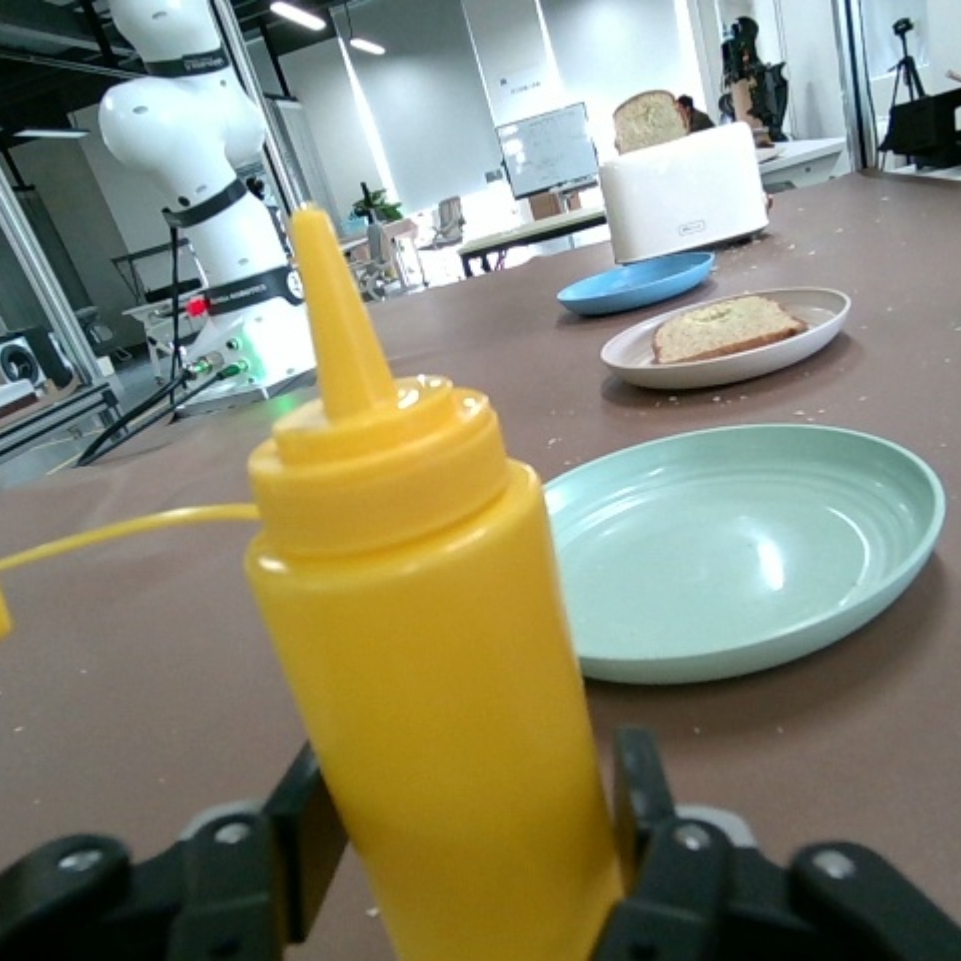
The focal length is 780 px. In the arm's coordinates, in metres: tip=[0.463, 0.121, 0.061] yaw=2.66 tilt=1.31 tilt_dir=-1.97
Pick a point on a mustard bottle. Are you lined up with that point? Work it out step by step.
Mustard bottle: at (403, 571)
Spot straight below the gripper: below the picture
Error right in the picture: about 0.014 m
Error up in the picture: about -0.044 m (measured parallel to the ground, though from here the point appears above the landing spot)
Picture right, in the arm's axes = (cos(yaw), sin(yaw)) = (cos(2.66), sin(2.66)) = (-0.886, 0.463)
Picture up, in the arm's axes = (-sin(yaw), cos(yaw)) = (-0.463, -0.886)
Move = error right * picture right + error up * picture up = 0.014 * (-0.886, 0.463) + (-0.044) * (-0.463, -0.886) = (0.008, 0.045) m
Goal = tip + move = (0.463, 0.121) + (0.008, 0.045) = (0.471, 0.166) m
Distance to move = sqrt(0.008^2 + 0.045^2) = 0.046 m
Lined up (within 0.02 m)? 0.046 >= 0.02, so no
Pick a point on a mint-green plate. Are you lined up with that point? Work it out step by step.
Mint-green plate: at (723, 551)
Spot straight below the gripper: below the picture
Error right in the picture: about 0.080 m
Error up in the picture: about 0.178 m
Picture right, in the arm's axes = (cos(yaw), sin(yaw)) = (cos(2.66), sin(2.66)) = (-0.886, 0.463)
Picture up, in the arm's axes = (-sin(yaw), cos(yaw)) = (-0.463, -0.886)
Move = error right * picture right + error up * picture up = 0.080 * (-0.886, 0.463) + 0.178 * (-0.463, -0.886) = (-0.153, -0.121) m
Goal = tip + move = (0.463, 0.121) + (-0.153, -0.121) = (0.310, 0.000) m
Distance to move = sqrt((-0.153)^2 + (-0.121)^2) = 0.195 m
Lined up (within 0.02 m)? 0.195 >= 0.02, so no
